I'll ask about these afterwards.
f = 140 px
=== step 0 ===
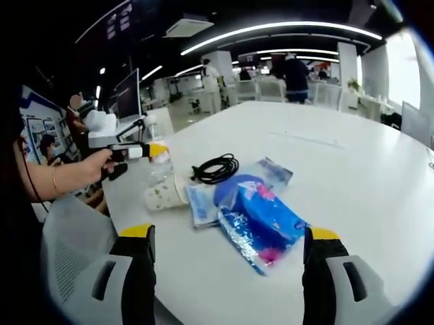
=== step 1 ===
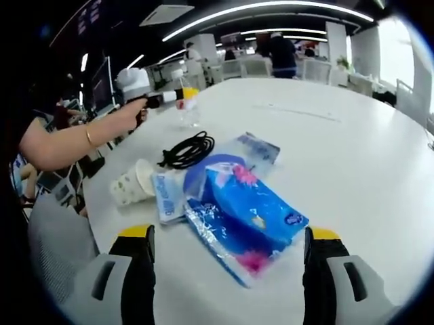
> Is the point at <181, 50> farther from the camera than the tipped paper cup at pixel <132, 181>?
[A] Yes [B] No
A
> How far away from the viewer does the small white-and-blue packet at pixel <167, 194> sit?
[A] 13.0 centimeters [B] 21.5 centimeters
B
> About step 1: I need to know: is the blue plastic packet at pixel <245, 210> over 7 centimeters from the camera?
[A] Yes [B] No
A
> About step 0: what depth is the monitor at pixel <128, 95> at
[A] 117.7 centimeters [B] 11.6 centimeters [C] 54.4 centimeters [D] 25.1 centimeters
C
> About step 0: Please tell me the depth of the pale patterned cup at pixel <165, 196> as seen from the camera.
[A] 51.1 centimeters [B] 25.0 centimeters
B
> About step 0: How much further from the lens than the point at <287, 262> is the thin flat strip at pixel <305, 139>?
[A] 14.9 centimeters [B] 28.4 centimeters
B
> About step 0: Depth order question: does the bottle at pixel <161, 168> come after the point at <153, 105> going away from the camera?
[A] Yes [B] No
B
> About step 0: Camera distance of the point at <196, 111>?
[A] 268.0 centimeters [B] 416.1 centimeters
B
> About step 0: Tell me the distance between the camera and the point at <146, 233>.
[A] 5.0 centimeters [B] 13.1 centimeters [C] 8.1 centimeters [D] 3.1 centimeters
C
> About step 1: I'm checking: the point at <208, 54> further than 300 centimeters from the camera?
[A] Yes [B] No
A
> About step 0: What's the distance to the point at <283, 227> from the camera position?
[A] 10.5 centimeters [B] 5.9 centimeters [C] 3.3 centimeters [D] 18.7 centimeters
D
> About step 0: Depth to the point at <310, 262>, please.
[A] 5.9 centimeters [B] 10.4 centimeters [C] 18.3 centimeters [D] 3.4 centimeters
A
